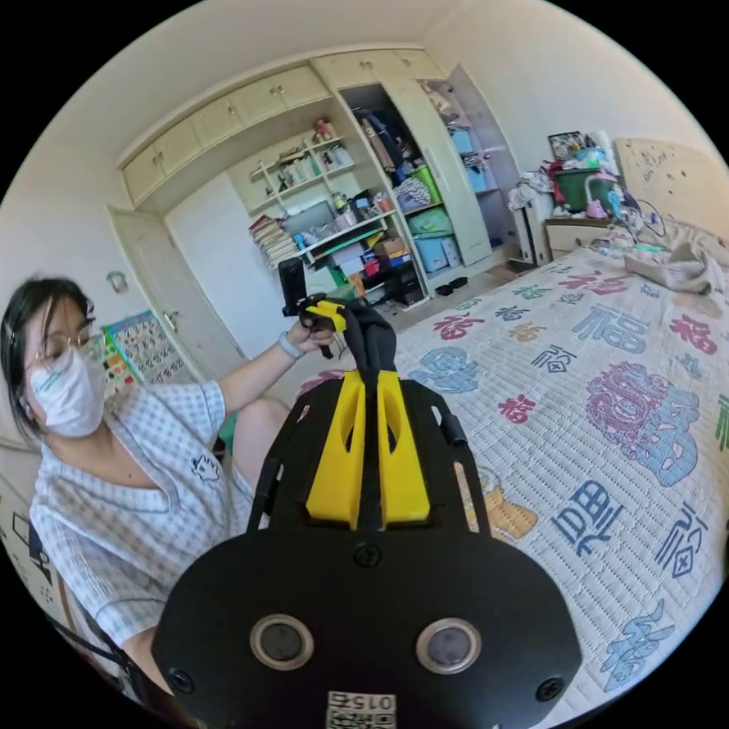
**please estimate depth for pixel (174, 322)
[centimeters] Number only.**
150.8

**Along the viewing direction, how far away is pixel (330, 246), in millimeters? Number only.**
1871

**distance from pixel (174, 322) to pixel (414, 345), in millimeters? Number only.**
1970

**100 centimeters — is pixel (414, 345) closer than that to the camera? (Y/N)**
Y.

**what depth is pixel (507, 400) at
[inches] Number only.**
10.9

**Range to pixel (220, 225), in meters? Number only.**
1.909

